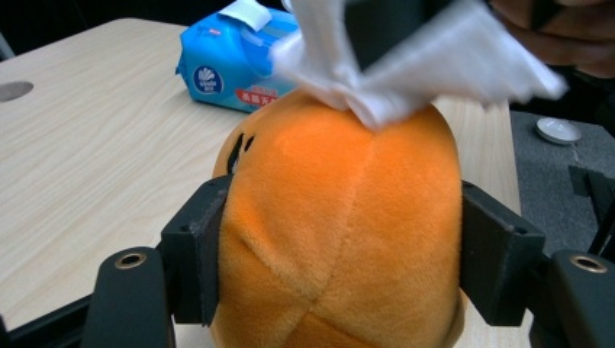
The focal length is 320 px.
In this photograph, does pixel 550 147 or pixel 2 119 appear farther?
pixel 550 147

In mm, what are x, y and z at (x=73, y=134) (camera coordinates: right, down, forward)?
(-216, -37, 287)

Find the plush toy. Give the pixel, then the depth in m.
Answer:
(341, 210), 0.069 m

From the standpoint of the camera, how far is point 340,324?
0.07m

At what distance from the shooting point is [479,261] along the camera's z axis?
7.6 cm

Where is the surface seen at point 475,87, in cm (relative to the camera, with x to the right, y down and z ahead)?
(4.4, -2.3, 8.2)

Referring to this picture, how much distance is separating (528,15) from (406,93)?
77mm

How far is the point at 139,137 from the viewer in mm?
285

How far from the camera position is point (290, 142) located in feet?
0.25

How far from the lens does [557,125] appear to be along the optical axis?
1.37 metres

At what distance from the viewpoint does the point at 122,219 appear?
0.713 ft

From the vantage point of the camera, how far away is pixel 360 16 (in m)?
0.08

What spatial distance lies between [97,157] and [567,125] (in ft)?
5.71

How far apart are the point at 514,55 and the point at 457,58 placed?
13mm

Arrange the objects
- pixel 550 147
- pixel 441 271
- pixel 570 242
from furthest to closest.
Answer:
pixel 550 147, pixel 570 242, pixel 441 271

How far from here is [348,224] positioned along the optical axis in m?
0.07
